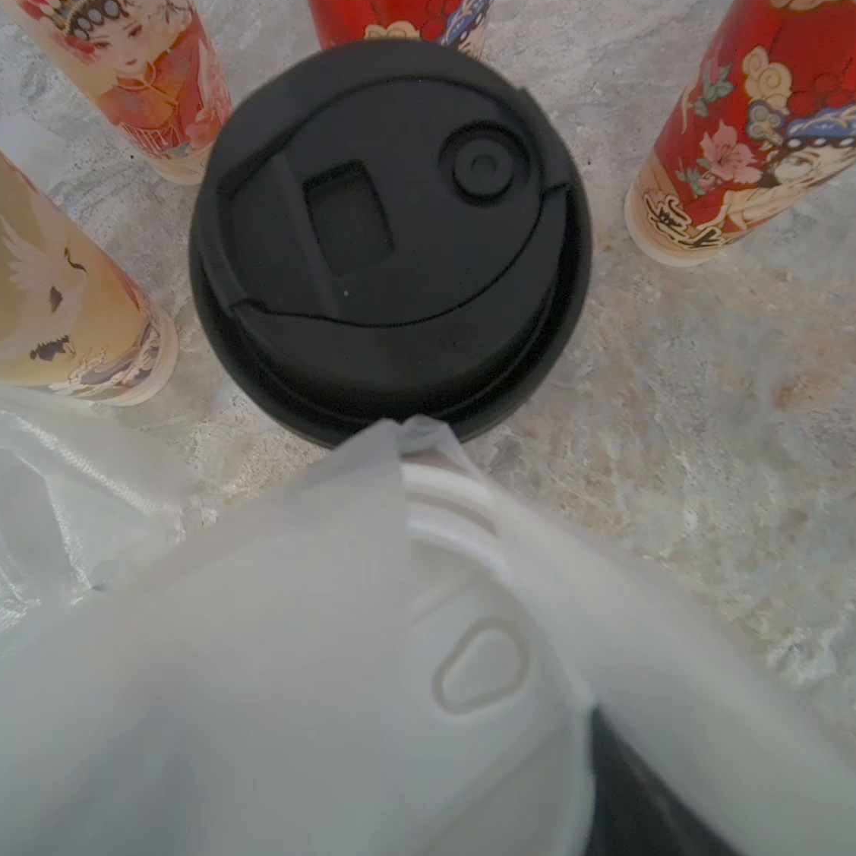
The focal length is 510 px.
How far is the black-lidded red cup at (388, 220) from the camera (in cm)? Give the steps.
Physical size ≈ 7.8 cm
Edges: (380, 43), (398, 419)
Apparent size = √((398 - 380)² + (419 - 43)²) = 376 px
Depth = focal length · physical size / apparent size = 510 · 7.8 / 376 = 10.6 cm
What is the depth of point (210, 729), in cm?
8.2
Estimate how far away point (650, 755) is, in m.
0.071
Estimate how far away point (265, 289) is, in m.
0.106
